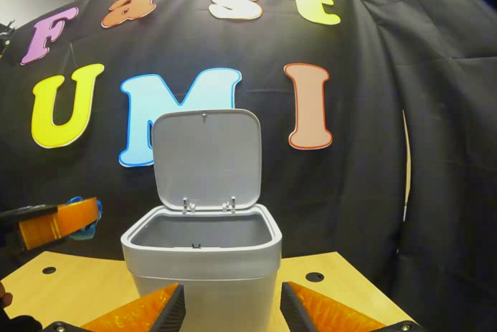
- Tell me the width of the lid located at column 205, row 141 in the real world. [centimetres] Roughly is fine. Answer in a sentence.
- The width across the lid located at column 205, row 141 works out to 18 cm.
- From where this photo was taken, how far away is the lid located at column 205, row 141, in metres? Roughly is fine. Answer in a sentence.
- The lid located at column 205, row 141 sits 0.37 m from the camera.
